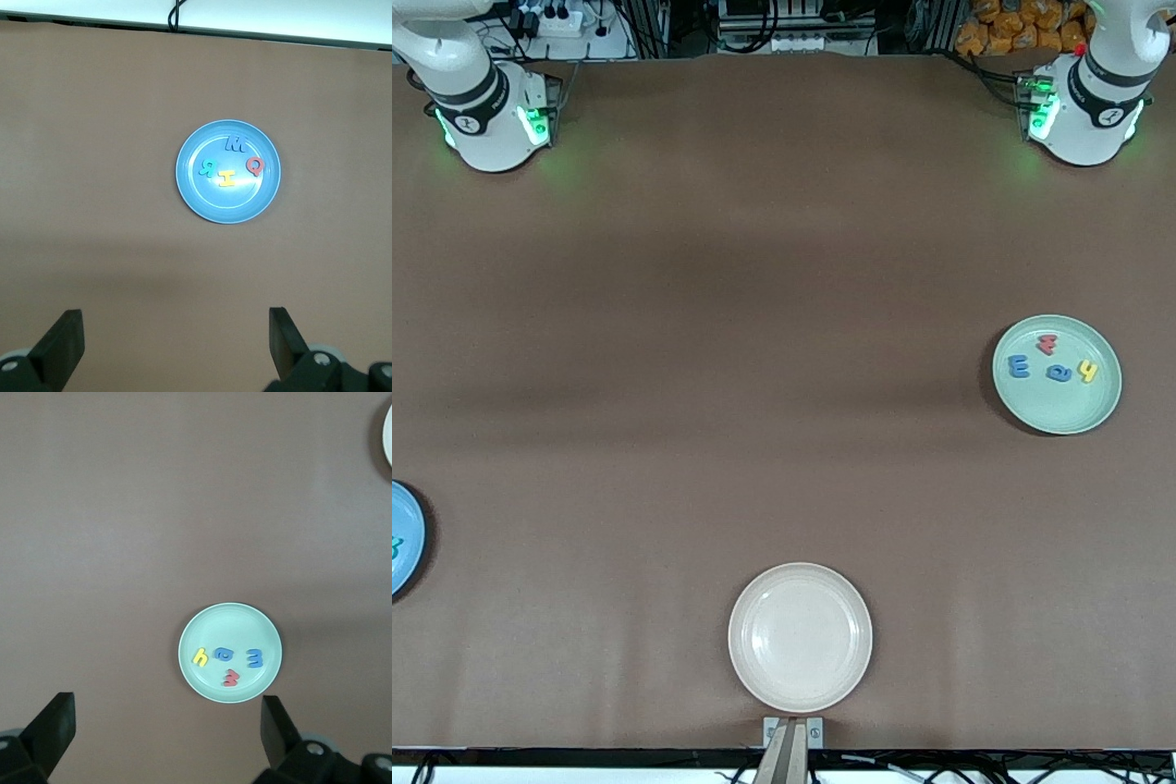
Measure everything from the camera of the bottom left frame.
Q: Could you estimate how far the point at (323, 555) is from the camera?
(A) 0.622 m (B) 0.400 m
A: A
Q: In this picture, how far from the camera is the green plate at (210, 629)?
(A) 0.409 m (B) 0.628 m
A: B
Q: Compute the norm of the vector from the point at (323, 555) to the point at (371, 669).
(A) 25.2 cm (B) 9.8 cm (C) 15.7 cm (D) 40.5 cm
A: A
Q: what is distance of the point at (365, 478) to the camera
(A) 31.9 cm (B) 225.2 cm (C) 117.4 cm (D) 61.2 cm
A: D
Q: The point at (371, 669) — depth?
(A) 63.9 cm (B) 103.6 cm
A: A
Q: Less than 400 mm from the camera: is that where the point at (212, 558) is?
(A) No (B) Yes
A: A
